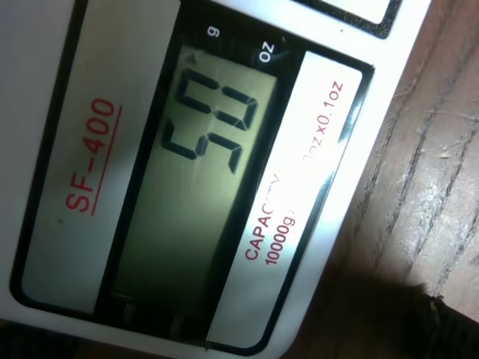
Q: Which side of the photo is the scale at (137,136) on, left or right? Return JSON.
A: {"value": "left"}
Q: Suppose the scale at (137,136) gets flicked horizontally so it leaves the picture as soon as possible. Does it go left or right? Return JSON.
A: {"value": "left"}
